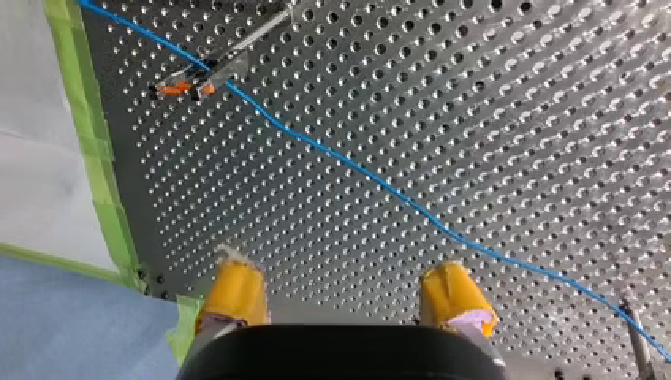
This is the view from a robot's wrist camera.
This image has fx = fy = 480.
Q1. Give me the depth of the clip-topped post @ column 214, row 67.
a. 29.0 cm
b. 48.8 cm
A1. a

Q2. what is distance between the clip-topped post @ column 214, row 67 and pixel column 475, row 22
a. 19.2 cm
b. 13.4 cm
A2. a

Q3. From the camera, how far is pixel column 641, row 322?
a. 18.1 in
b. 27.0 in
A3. a

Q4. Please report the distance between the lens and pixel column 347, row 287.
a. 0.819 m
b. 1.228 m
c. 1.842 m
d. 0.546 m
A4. d

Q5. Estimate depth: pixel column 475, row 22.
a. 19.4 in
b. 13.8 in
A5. b

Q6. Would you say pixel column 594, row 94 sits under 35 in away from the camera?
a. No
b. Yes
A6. b

